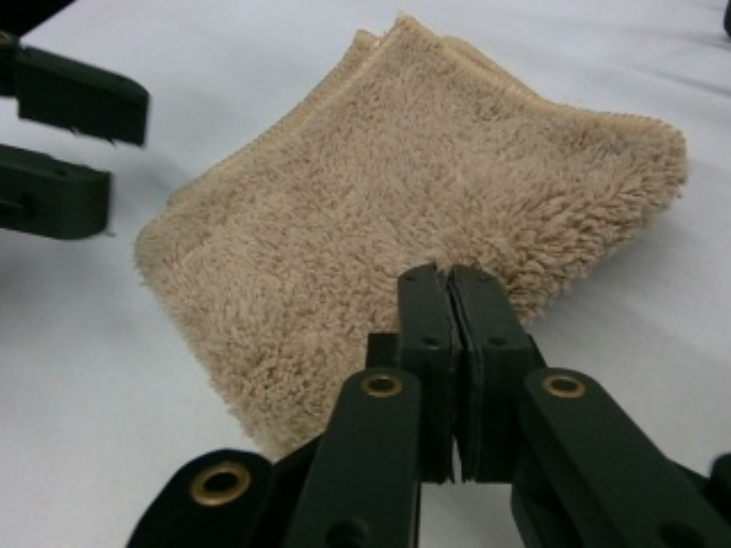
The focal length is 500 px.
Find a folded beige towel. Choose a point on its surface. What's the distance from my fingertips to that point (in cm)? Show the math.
Where the fingertips would meet: at (440, 302), depth ≈ 11.2 cm
Folded beige towel: at (410, 192), depth ≈ 15.0 cm
Forward = object depth - fingertip depth = 15.0 - 11.2 = 3.8 cm
Right of the fingertips ≈ -0.6 cm
Down from the fingertips ≈ -3.1 cm
Straight-line distance = √(forward² + right² + down²) = √(3.8² + (-0.6)² + (-3.1)²) = 4.9 cm
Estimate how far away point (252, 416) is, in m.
0.12
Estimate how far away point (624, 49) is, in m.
0.18
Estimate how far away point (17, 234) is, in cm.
21.6
